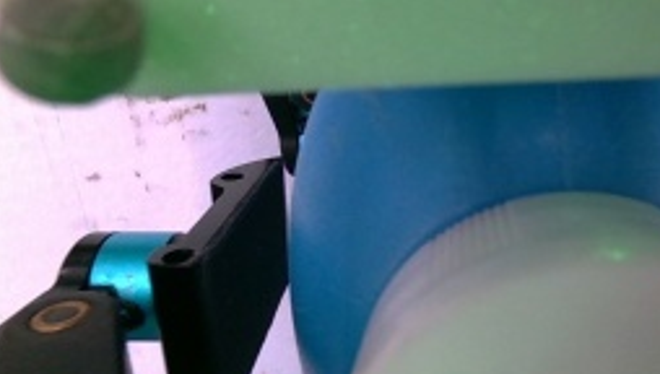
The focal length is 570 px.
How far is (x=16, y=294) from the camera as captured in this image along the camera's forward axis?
323 mm

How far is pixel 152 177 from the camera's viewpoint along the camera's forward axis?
0.291m

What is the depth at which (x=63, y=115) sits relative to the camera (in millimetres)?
294

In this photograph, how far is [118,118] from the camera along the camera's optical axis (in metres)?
0.288

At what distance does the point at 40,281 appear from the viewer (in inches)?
12.51

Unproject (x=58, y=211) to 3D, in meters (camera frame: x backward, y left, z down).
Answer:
(-0.306, 0.134, 0.012)

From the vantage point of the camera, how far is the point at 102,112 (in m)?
0.289

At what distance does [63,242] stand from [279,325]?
11.8cm

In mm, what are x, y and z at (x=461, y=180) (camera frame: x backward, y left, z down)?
(-75, -18, -1)

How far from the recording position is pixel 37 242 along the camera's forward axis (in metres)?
0.313

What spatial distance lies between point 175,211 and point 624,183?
0.817 feet

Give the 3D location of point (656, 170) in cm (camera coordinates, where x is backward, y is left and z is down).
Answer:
(-7.1, -4.4, -0.2)

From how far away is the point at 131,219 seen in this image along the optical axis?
0.298 meters

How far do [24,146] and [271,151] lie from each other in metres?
0.125

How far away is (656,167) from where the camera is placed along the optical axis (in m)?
0.071
